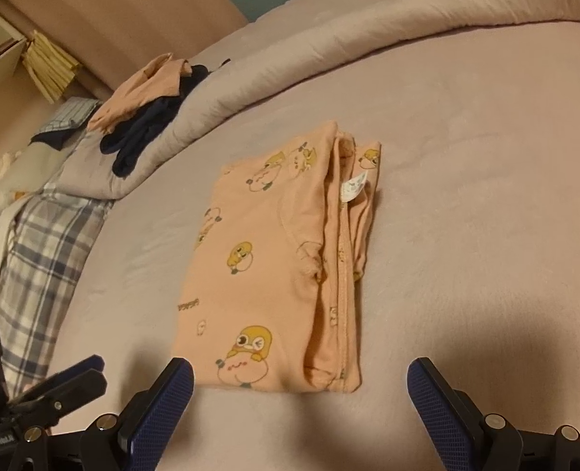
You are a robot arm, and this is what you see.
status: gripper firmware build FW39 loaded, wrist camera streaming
- Could you work out the distance between the white label at column 354, row 187 and the rolled duvet at column 352, row 38 in inches?
- About 11.9 in apart.
- Compute the depth of the point at column 391, row 180 in camera coordinates. (in inches)
- The point at column 391, row 180 sits about 8.6 in away.
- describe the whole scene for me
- A peach cloth item with a cartoon print lies folded on a pale bed-like surface, between two dark gripper fingers. A padded roll of pale fabric runs across the back, with peach and dark cloth heaped on it. Checked fabric is at the left, and something yellow hangs in the top left corner.
- Pick the nearer of the white label at column 354, row 187 and the rolled duvet at column 352, row 38.
- the white label
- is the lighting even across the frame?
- No, it's soft and warm, with darker shadowy patches near the gripper fingers.
- Compute the depth of the garment at column 275, row 263 in camera coordinates. (in inches)
- Around 7.5 in.
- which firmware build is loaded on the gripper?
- The gripper has build FW39 loaded.
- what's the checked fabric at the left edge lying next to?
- It's next to the plain pale sheet, along its left side.
